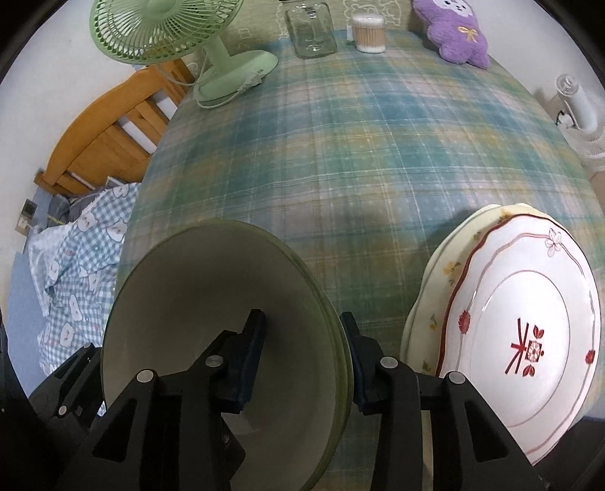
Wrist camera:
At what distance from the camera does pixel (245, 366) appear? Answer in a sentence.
The photo places pixel (245, 366) at a depth of 8 cm.
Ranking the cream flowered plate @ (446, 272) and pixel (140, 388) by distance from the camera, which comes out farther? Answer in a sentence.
Checking the cream flowered plate @ (446, 272) against pixel (140, 388), the farther from the camera turns out to be the cream flowered plate @ (446, 272).
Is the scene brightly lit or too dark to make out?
Brightly lit
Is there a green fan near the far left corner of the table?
Yes, there is.
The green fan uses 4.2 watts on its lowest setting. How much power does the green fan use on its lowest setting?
4.2 watts
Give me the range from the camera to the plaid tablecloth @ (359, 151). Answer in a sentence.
The distance between the lens and the plaid tablecloth @ (359, 151) is 20 cm.
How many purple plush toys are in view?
There is one purple plush toy.
